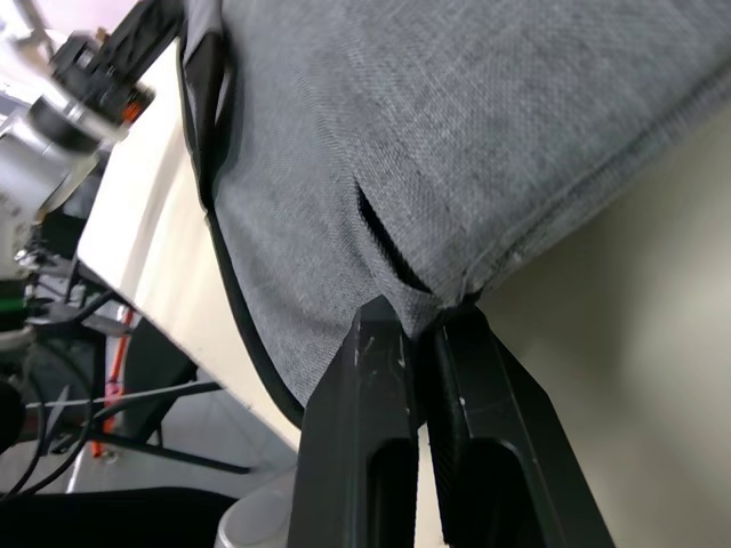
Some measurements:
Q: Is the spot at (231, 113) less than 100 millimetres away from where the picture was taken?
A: no
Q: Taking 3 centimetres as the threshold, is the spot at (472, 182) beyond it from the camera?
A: yes
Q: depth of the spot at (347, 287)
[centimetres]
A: approximately 10.9 centimetres
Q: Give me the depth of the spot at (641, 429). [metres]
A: approximately 0.082 metres
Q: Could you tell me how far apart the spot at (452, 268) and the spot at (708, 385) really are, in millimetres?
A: approximately 52 millimetres
